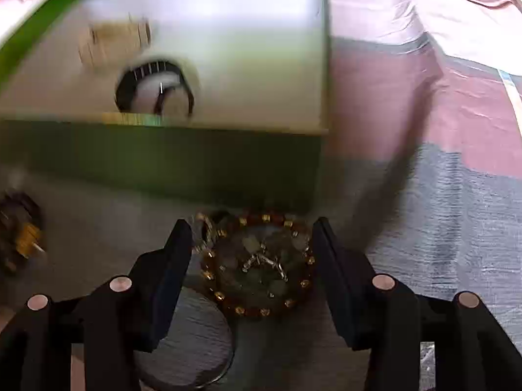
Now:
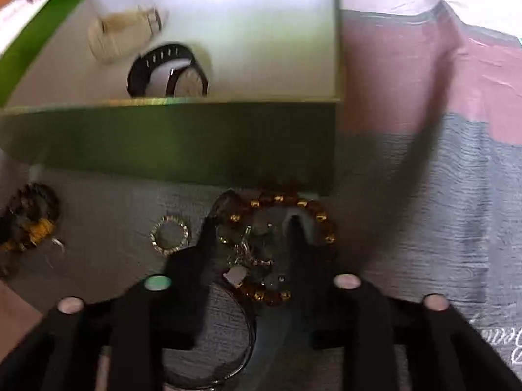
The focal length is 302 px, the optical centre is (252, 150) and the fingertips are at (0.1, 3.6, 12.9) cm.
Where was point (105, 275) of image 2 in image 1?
[87, 286]
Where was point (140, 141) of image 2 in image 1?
[127, 157]
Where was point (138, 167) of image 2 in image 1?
[124, 181]
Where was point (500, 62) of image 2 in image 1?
[479, 94]
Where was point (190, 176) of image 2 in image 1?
[176, 194]
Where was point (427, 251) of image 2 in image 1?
[398, 272]
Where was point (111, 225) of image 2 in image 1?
[95, 237]
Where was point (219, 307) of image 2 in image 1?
[198, 319]
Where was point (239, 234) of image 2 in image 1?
[225, 250]
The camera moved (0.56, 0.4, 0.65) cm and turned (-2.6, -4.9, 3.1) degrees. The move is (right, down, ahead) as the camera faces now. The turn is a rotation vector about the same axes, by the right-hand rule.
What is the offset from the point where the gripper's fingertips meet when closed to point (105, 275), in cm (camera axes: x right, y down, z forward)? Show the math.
Same point in image 1: (87, 286)
Lens distortion: too large to triangulate
Depth by eye ≈ 14.9 cm
Right of the camera ≈ -8.6 cm
Down from the camera ≈ 7.3 cm
From the fingertips = (right, down, depth) - fingertips = (-8.6, 7.3, 14.9) - (0.1, 3.6, 12.9) = (-8.7, 3.7, 2.0) cm
Between the fingers? no
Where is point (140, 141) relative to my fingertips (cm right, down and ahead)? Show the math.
Same point in image 1: (127, 157)
Lens distortion: too large to triangulate
Depth by eye ≈ 13.2 cm
Right of the camera ≈ -5.2 cm
Down from the camera ≈ -0.4 cm
From the fingertips = (right, down, depth) - fingertips = (-5.2, -0.4, 13.2) - (0.1, 3.6, 12.9) = (-5.3, -4.0, 0.3) cm
Between the fingers? no
